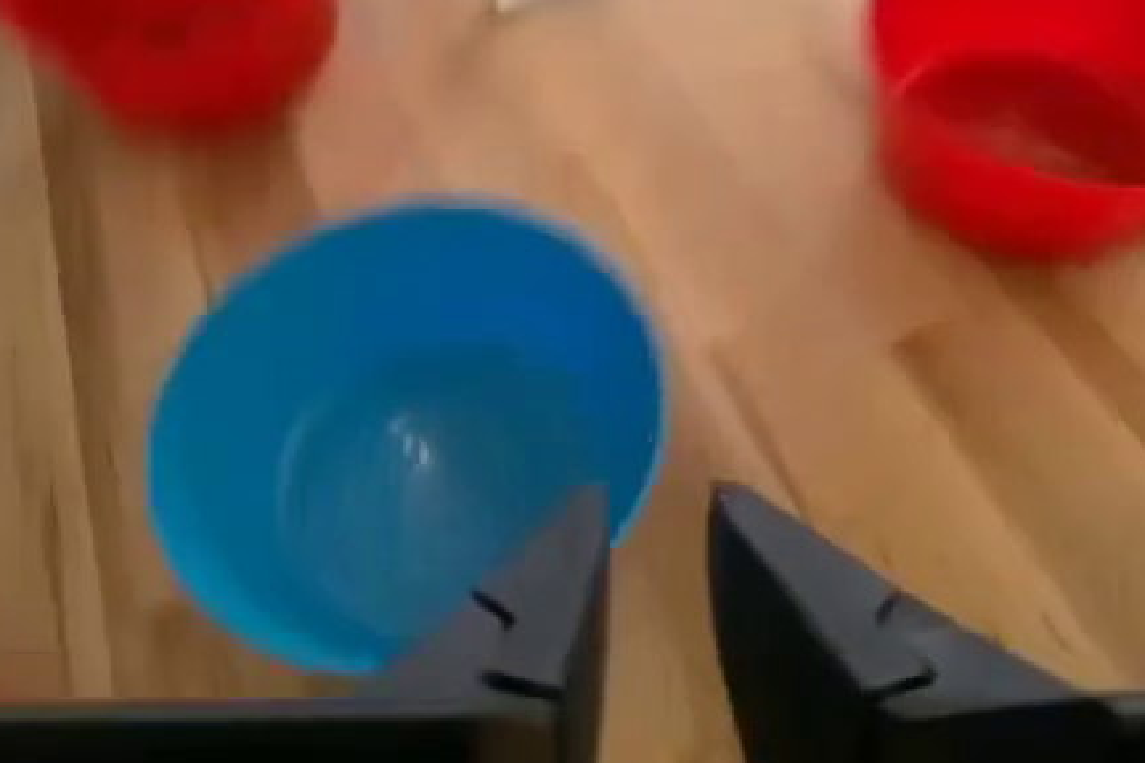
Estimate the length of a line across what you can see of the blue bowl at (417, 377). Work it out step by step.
Actual size ≈ 11.8 cm
Edges: (165, 547), (633, 297)
Apparent size = √((633 - 165)² + (547 - 297)²) = 531 px
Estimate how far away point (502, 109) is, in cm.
30.3
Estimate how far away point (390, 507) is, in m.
0.228
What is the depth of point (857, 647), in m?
0.066
